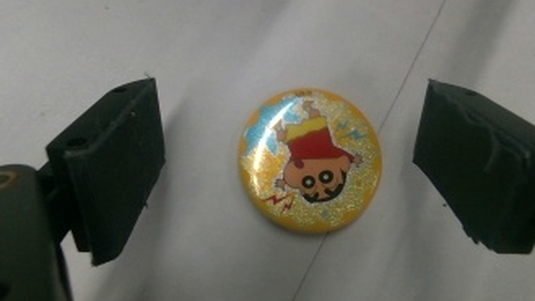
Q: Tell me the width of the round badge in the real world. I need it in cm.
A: 4.3 centimetres.
